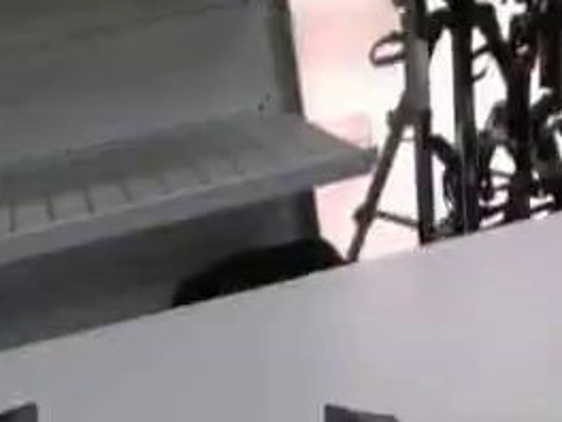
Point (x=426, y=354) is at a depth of 435 millimeters.
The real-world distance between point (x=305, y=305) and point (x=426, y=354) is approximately 100 millimeters.
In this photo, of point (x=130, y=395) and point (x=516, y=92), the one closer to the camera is point (x=130, y=395).
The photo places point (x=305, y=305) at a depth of 506 millimeters.
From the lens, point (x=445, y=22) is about 1249 millimeters away.
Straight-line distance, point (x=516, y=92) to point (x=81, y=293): 815 millimeters.
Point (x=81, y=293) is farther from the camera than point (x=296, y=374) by 882 millimeters.
